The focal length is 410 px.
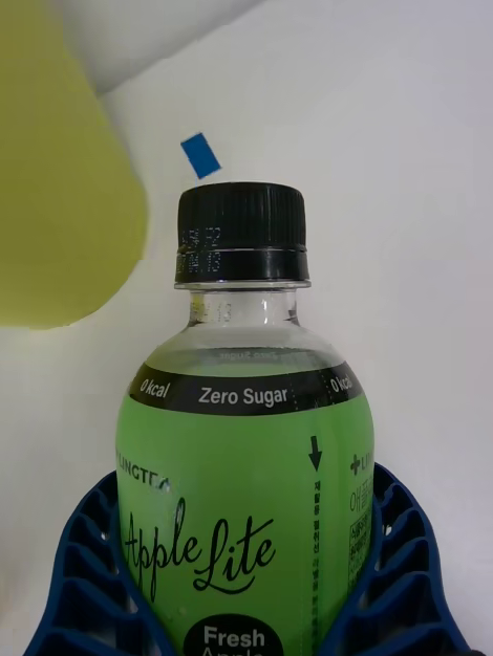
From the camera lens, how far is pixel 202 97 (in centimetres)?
33.6

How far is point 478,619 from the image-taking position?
0.223 metres

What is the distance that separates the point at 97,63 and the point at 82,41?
0.83 inches

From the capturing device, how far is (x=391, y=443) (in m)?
0.251

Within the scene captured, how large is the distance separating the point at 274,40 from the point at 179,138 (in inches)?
4.63

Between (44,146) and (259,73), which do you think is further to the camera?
(259,73)

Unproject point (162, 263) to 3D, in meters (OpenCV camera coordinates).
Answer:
(-0.062, -0.048, 0.304)

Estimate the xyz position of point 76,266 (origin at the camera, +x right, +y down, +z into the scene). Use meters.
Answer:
(-0.103, -0.037, 0.248)

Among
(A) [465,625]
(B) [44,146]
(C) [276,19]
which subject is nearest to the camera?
(B) [44,146]

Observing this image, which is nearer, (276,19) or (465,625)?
(465,625)

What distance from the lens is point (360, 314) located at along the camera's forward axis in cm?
27.3

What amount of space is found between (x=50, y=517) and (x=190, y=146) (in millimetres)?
289

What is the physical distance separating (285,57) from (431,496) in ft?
1.128

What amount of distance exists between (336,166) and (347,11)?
0.485 ft

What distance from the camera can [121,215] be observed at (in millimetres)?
263

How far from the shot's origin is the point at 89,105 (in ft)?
0.683

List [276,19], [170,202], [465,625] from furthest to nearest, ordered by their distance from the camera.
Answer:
[276,19]
[170,202]
[465,625]

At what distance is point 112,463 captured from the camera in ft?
0.894

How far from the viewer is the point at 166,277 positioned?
301 millimetres

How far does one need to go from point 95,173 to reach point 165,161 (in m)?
0.115

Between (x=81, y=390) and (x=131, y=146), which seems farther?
(x=131, y=146)

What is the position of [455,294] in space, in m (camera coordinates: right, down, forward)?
(0.137, -0.022, 0.268)

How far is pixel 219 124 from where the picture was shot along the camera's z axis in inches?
12.87
